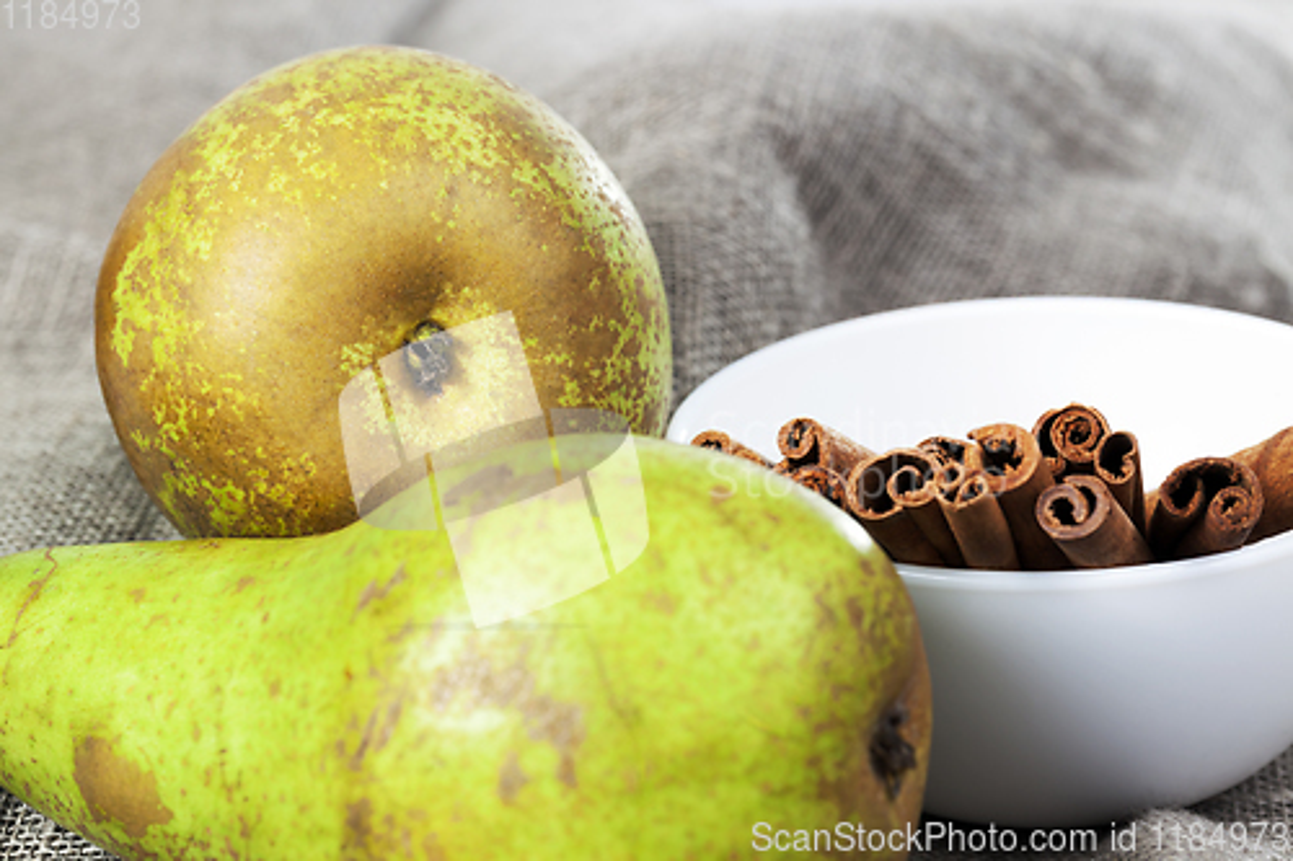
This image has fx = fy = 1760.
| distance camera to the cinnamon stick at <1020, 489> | 9.0 in |
